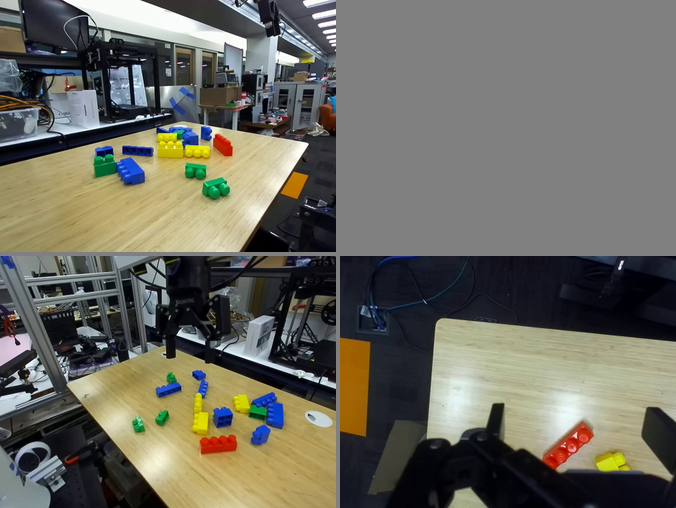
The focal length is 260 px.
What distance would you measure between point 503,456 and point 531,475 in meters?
0.016

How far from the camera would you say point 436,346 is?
64.0 centimetres

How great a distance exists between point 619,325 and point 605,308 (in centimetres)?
11.2

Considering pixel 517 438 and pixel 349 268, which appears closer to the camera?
pixel 517 438

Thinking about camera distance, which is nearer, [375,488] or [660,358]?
[660,358]

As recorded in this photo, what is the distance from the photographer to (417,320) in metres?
1.532

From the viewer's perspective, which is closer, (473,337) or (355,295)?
(473,337)

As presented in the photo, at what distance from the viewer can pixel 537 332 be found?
1.888 ft

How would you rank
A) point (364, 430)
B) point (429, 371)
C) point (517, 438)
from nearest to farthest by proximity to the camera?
point (517, 438), point (429, 371), point (364, 430)

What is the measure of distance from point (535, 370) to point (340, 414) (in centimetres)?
163.1

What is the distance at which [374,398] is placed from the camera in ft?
5.472

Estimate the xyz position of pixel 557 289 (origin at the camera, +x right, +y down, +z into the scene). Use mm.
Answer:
(255, -478, 1306)

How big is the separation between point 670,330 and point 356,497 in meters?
2.122

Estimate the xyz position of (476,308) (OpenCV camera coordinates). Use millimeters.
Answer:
(-171, -400, 1429)

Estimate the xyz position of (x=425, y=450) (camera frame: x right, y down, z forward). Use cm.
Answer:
(-3.3, 2.7, 10.5)

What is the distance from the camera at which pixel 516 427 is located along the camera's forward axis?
60.6 cm

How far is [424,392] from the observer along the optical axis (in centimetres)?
156.7

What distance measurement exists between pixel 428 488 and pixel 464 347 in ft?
1.816

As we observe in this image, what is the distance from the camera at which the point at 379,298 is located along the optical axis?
5.192 ft

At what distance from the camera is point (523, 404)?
1.957 feet

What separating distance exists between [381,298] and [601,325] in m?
1.268

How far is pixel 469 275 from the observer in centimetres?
142.1

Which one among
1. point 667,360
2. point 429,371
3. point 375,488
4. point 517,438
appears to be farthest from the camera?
point 429,371
